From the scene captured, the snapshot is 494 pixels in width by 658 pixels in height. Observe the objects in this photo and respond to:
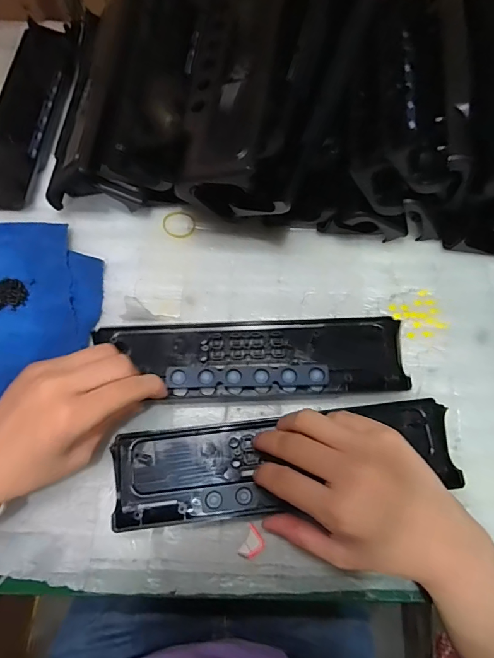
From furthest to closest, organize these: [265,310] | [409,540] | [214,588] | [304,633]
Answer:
[304,633]
[265,310]
[214,588]
[409,540]

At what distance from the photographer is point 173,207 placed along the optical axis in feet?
1.348

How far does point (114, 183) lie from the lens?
378 millimetres

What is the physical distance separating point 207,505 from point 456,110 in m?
0.361

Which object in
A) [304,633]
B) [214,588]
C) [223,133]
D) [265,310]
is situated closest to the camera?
[214,588]

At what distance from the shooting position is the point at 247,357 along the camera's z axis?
1.130 ft

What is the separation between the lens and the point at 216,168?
311mm

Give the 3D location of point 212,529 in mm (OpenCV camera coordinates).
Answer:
(-25, 145, 295)

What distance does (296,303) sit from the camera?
371mm

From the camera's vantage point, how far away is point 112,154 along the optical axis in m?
0.377

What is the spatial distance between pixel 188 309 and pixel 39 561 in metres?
0.221

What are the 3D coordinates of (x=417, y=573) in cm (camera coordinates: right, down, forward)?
(9.9, 14.2, 23.4)

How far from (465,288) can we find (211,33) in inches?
11.95

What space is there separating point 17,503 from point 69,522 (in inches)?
1.66

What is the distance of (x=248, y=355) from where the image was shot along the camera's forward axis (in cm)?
34.5

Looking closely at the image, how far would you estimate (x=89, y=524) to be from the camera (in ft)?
0.972

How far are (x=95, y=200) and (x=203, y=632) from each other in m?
0.447

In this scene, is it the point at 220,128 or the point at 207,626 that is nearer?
the point at 220,128

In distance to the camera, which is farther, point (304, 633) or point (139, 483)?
point (304, 633)

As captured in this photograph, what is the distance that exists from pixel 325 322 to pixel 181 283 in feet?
0.432

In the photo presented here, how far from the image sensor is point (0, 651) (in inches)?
30.65

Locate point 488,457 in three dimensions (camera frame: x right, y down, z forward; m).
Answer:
(0.182, 0.098, 0.311)

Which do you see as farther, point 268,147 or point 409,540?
point 268,147
